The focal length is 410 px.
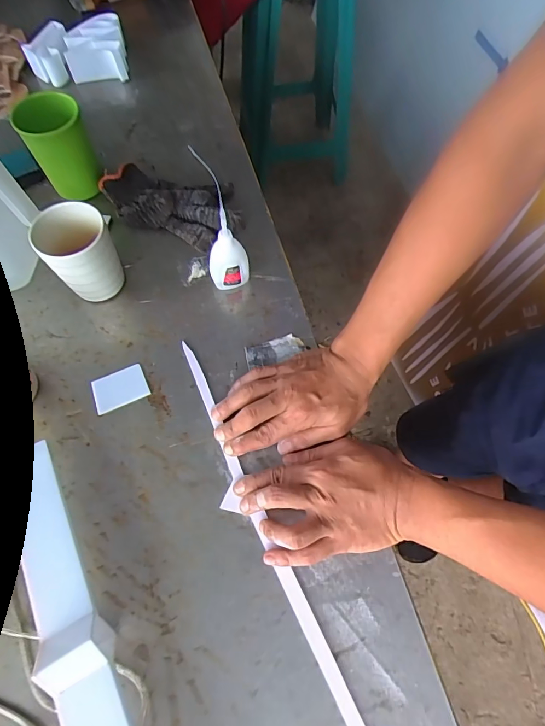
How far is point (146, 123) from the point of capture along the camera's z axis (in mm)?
603

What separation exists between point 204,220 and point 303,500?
359 millimetres

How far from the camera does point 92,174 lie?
53.8 cm

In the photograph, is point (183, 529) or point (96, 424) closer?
point (183, 529)

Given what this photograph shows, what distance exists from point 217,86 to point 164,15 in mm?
266

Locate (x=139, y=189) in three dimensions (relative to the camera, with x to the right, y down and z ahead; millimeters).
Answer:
(-175, -229, 543)

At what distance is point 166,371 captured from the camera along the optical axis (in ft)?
1.474

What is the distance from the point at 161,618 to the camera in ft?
1.157

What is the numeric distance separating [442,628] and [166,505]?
97.3cm

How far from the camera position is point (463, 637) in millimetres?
1015

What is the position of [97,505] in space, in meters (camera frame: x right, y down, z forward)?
(-0.166, 0.135, 0.388)

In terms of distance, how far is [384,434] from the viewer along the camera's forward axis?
121.5cm

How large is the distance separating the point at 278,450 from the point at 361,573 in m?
0.131

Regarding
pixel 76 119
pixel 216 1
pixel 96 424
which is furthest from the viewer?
pixel 216 1

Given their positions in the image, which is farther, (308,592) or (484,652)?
(484,652)

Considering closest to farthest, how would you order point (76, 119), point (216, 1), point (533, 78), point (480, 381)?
point (533, 78)
point (76, 119)
point (480, 381)
point (216, 1)

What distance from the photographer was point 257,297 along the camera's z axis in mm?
488

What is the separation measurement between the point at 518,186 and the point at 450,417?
15.84 inches

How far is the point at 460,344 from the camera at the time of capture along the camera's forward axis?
1.076 m

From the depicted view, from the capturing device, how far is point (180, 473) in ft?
1.322

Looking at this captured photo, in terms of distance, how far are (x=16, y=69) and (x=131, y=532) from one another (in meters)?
0.779

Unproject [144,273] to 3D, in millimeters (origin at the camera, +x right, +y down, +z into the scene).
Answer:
(-158, -111, 508)

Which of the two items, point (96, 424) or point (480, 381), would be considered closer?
point (96, 424)
